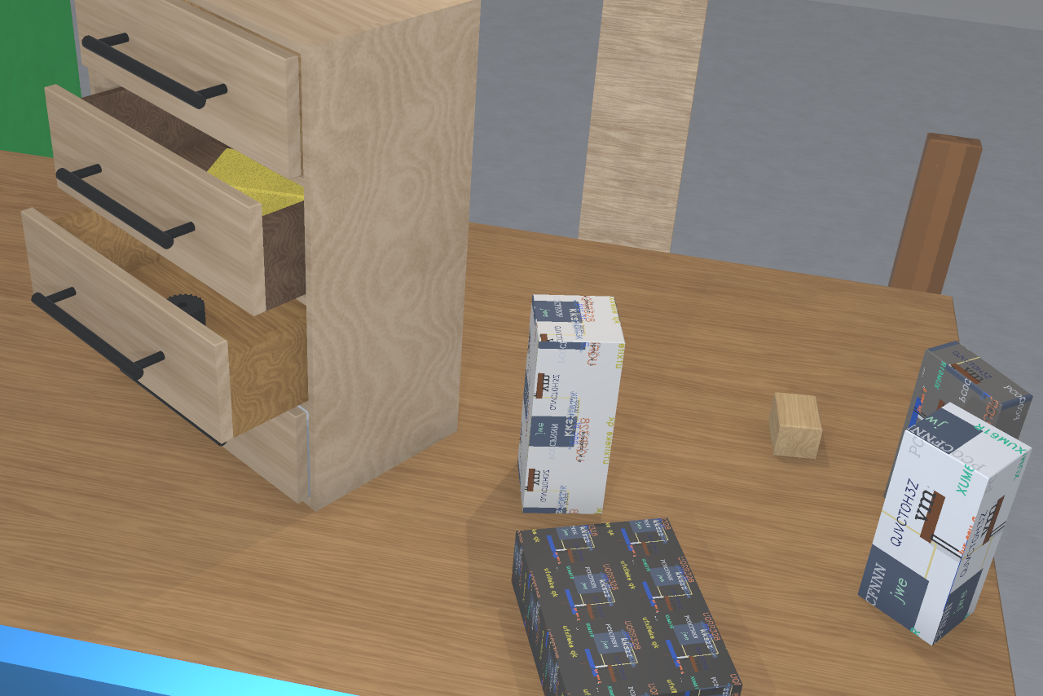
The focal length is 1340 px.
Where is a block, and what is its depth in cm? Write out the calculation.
Pixel: (794, 425)
Edges: (792, 457), (798, 394)
Span in the image = √((798 − 792)² + (457 − 394)²) = 63 px
True span ≈ 6.5 cm
Depth = focal length × true span ÷ span in the image = 1340 × 6.5 ÷ 63 = 138.3 cm
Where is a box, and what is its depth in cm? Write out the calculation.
Pixel: (569, 403)
Edges: (561, 513), (580, 296)
Span in the image = √((580 − 561)² + (513 − 296)²) = 218 px
True span ≈ 20.4 cm
Depth = focal length × true span ÷ span in the image = 1340 × 20.4 ÷ 218 = 125.4 cm
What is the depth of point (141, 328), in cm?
112.0
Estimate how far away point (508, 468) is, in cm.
128.4
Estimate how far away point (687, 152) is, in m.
4.098
